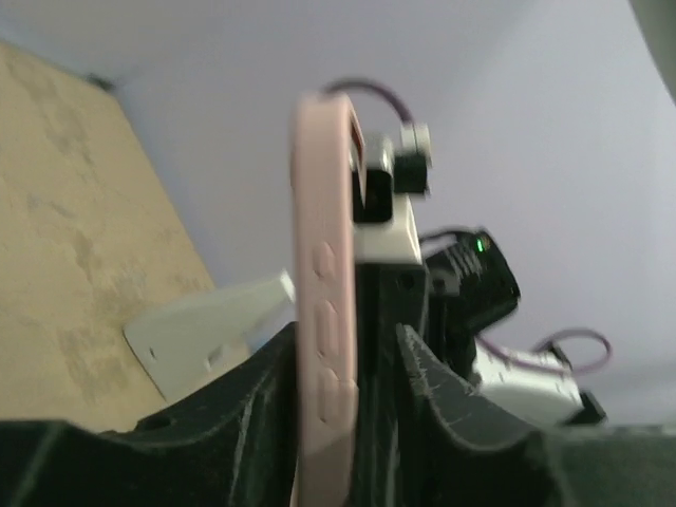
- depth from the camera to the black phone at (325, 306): 104 mm
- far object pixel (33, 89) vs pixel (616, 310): pixel (616, 310)
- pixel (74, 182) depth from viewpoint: 630 mm
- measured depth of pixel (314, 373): 103 mm
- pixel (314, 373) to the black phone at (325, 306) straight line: 15 mm
